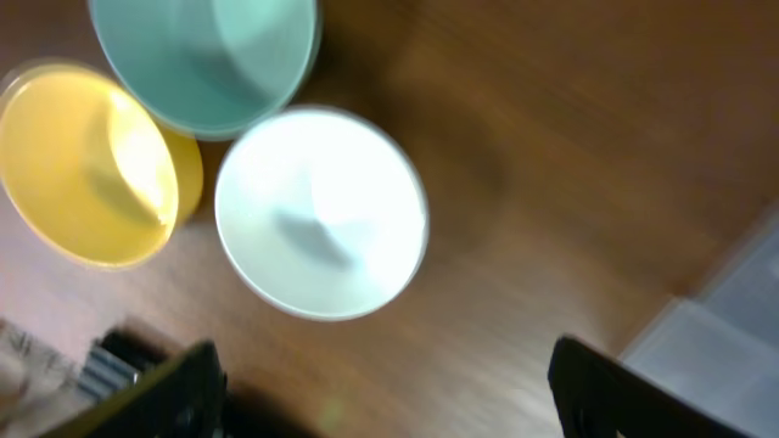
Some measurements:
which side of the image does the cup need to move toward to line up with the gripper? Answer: right
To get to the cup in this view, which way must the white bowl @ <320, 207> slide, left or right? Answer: left
